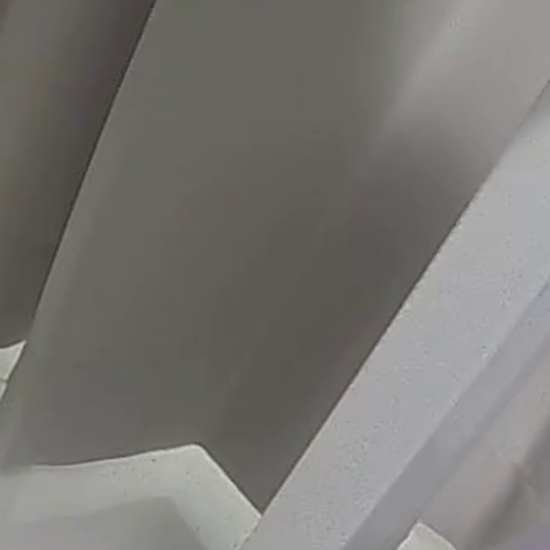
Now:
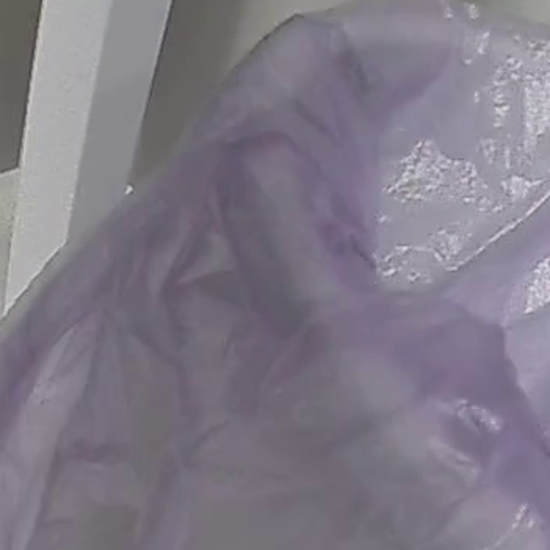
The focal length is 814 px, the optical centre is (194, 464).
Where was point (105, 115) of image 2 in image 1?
out of view
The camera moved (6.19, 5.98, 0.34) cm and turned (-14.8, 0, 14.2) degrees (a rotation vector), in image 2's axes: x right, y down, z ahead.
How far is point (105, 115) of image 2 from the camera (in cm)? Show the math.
Same point in image 1: out of view, so can't triangulate
Depth ≈ 21.5 cm
